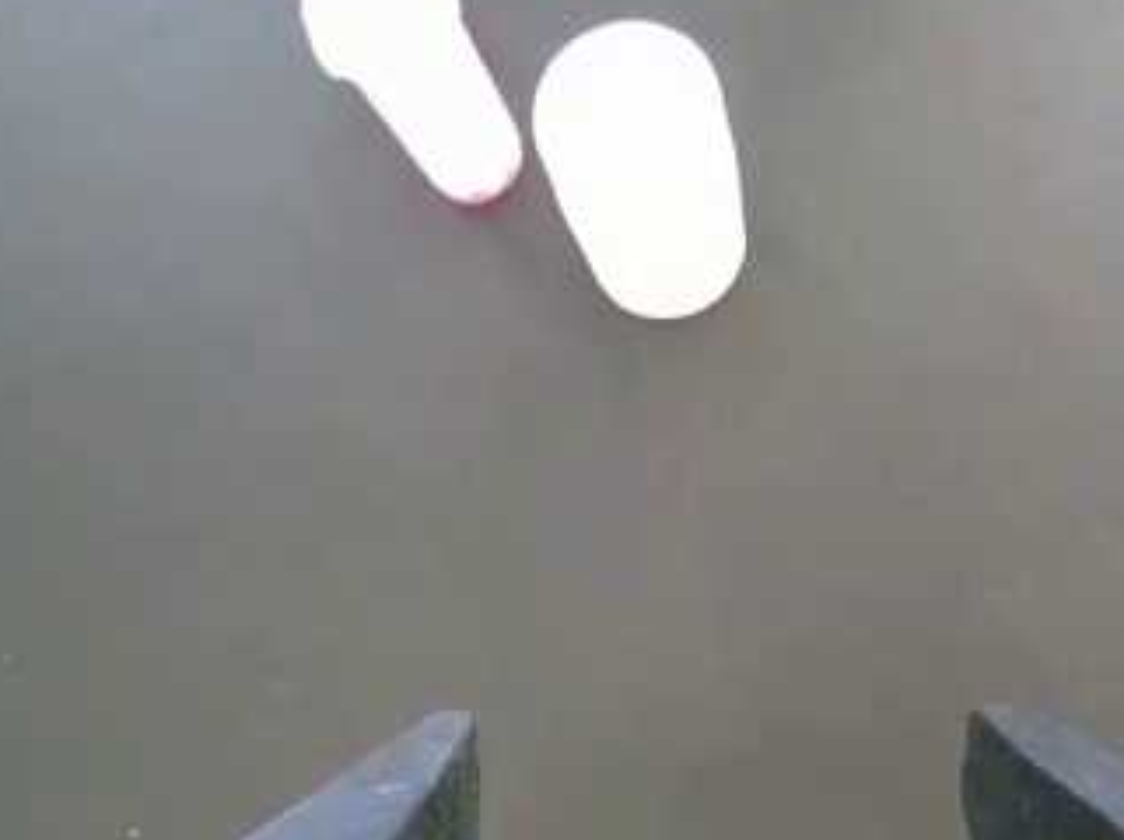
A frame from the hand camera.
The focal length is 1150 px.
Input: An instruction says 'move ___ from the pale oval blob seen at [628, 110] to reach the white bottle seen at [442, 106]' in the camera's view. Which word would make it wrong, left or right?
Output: Right
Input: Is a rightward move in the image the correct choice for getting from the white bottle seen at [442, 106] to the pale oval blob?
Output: Yes
